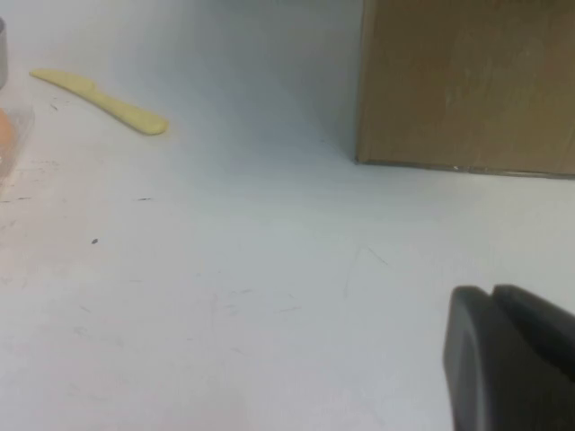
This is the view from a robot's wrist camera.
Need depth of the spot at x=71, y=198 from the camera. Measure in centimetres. 36.4 cm
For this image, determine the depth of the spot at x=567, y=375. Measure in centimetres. 7.7 cm
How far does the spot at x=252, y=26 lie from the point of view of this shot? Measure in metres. 0.608 m
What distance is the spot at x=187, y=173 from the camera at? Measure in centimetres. 38.7 cm
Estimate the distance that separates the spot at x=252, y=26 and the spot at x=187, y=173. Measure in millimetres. 289 mm
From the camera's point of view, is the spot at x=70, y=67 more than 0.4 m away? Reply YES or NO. YES
